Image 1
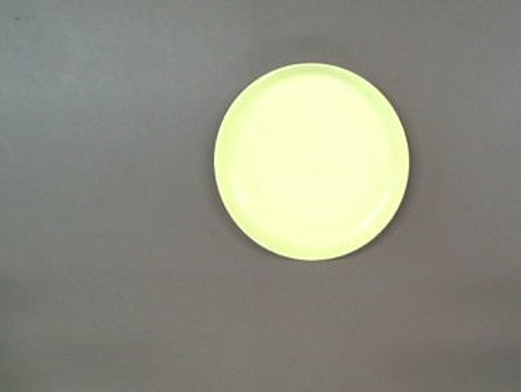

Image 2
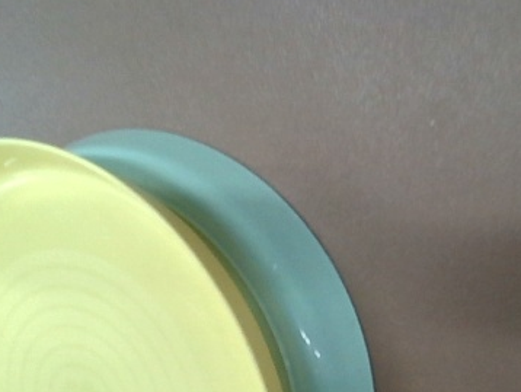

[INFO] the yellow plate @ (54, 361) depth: 214 millimeters.
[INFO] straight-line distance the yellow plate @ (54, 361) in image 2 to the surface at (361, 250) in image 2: 127 millimeters.
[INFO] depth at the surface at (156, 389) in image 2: 190 millimeters.
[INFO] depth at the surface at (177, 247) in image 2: 179 millimeters.
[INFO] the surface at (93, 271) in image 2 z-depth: 199 millimeters.
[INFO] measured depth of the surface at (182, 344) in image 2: 182 millimeters.
